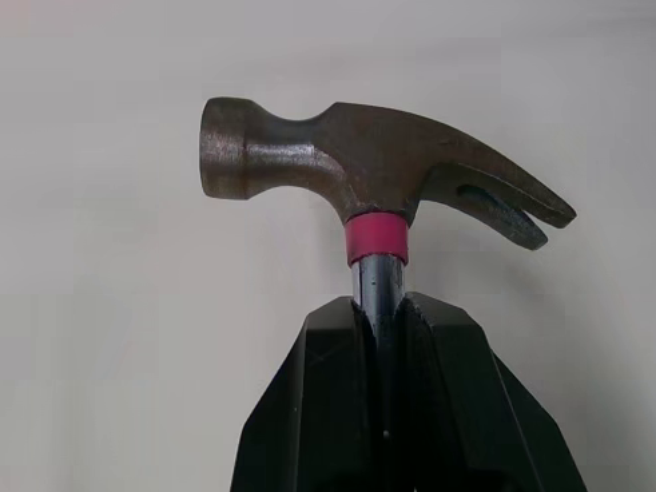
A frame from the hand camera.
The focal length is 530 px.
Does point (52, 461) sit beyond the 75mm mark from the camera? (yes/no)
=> yes
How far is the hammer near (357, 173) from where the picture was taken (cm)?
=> roughly 10.2cm
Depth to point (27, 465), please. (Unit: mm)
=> roughly 136mm
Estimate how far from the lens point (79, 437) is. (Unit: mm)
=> roughly 140mm
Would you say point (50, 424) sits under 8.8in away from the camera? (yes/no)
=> yes
